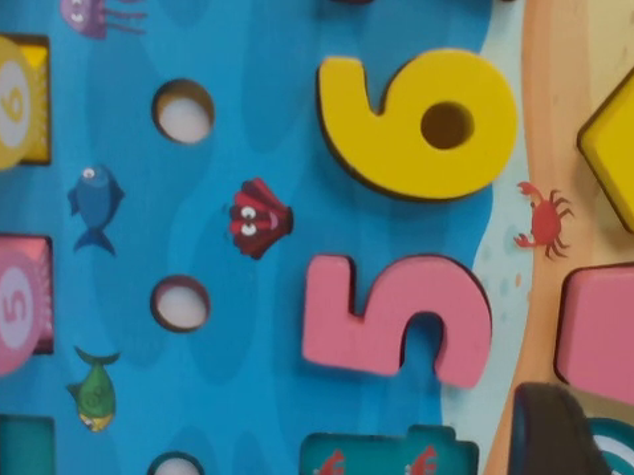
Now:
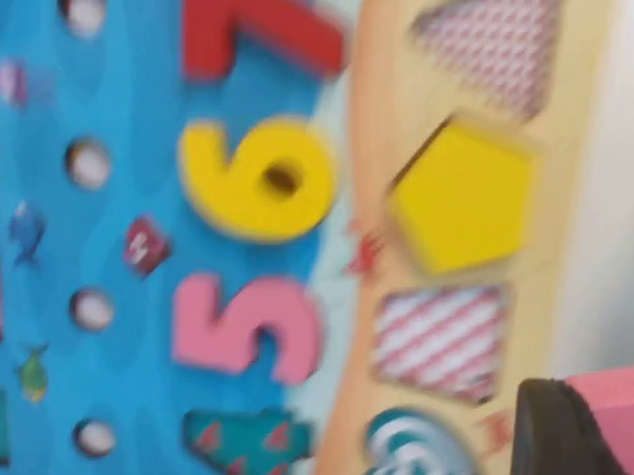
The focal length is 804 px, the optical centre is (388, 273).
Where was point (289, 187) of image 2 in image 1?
[459, 134]
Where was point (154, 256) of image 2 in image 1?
[267, 233]
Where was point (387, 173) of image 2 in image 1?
[582, 114]
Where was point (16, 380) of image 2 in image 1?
[71, 403]
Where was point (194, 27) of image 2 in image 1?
out of view
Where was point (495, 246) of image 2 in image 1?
out of view
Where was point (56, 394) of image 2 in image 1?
[121, 423]
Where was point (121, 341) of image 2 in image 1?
[216, 347]
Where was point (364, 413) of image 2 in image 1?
hidden
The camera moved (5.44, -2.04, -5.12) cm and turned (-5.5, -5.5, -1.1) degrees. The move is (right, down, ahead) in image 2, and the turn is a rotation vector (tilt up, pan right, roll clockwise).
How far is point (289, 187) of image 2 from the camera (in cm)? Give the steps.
Same point in image 1: (459, 134)
Lens distortion: small
With the camera's turn undone = (459, 134) rotated by (5.5, 5.5, 1.1) degrees = (544, 53)
Parallax in x = 544 - 289 = 255 px
Pixels from centre = 544 - 388 = 156 px
Depth = (focal length * move right - pixels from centre * move ahead) / parallax = (804 * 5.44 - 156 * (-5.12)) / 255 = (4373.76 - (-798.72)) / 255 = 5172.48 / 255 = 20.3 cm
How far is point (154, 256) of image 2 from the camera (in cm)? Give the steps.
Same point in image 1: (267, 233)
Lens distortion: small
With the camera's turn undone = (267, 233) rotated by (5.5, 5.5, 1.1) degrees = (346, 154)
Parallax in x = 346 - 154 = 192 px
Pixels from centre = 346 - 388 = -42 px
Depth = (focal length * move right - pixels from centre * move ahead) / parallax = (804 * 5.44 - (-42) * (-5.12)) / 192 = (4373.76 - 215.04) / 192 = 4158.72 / 192 = 21.7 cm
